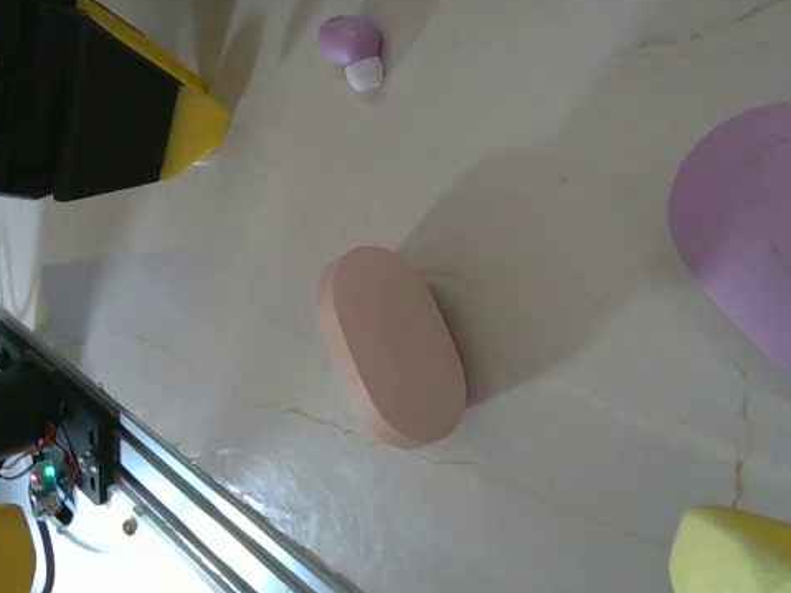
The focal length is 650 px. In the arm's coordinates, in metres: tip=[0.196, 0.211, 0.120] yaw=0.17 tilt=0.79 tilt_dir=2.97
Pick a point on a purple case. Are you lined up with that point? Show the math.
Purple case: pixel (785, 241)
Going straight down, the gripper lands at: (637, 366)
Gap right in the image ~ 0.033 m
Gap up in the image ~ 0.039 m
Image right, in the arm's axes = (cos(yaw), sin(yaw)) = (cos(0.17), sin(0.17)) = (0.986, 0.169)
Image up, in the arm's axes = (-sin(yaw), cos(yaw)) = (-0.169, 0.986)
Move = gap right * image right + gap up * image up = 0.033 * (0.986, 0.169) + 0.039 * (-0.169, 0.986) = (0.026, 0.044) m
Goal = tip + move = (0.196, 0.211) + (0.026, 0.044) = (0.222, 0.255) m
Distance to move = sqrt(0.026**2 + 0.044**2) = 0.051 m
Lined up (within 0.02 m)? 0.051 >= 0.02, so no
